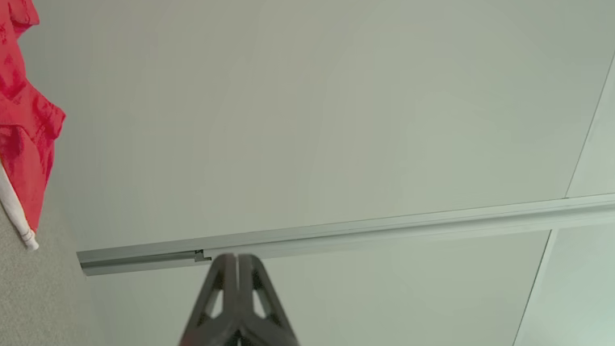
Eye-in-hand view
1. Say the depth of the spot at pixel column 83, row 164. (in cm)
62.0
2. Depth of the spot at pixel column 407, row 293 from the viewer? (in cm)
84.2
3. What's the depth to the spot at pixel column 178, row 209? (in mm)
691
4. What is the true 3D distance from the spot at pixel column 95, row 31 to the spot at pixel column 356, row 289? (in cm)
65.5
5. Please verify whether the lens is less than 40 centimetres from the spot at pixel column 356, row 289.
No.
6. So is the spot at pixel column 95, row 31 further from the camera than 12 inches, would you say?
Yes.
